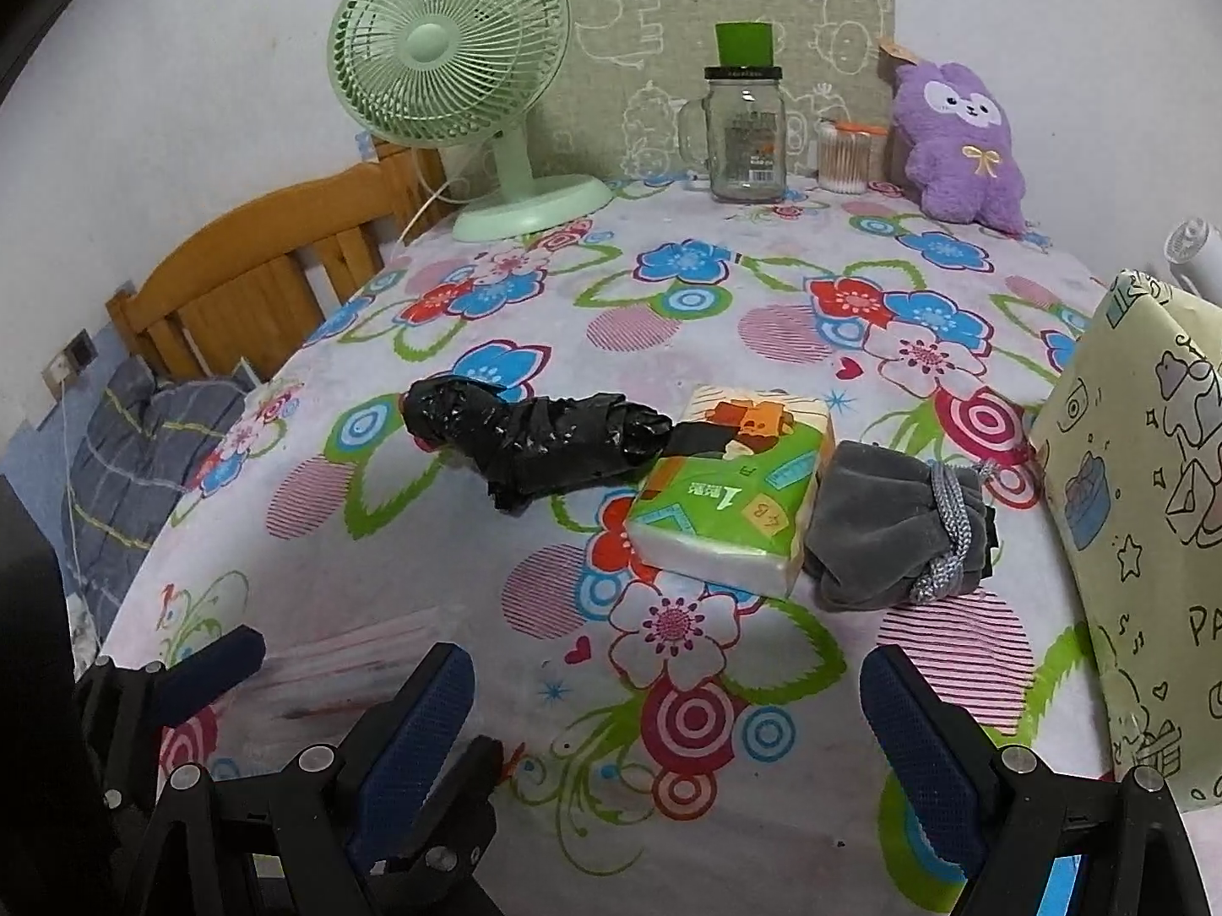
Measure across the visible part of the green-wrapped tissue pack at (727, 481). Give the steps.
True size ≈ 5.3 cm
Endpoints: (655, 463), (810, 503)
Apparent size = √((810 − 655)² + (503 − 463)²) = 160 px
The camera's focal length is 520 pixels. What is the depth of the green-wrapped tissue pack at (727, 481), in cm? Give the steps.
Distance from the camera = focal length × true size ÷ apparent size = 520 × 5.3 ÷ 160 = 17.2 cm
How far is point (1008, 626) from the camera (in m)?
0.144
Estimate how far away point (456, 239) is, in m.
0.452
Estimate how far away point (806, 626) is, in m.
0.155
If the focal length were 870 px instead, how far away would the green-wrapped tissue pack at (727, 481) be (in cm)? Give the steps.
Distance from the camera = focal length × true size ÷ apparent size = 870 × 5.3 ÷ 160 = 28.8 cm
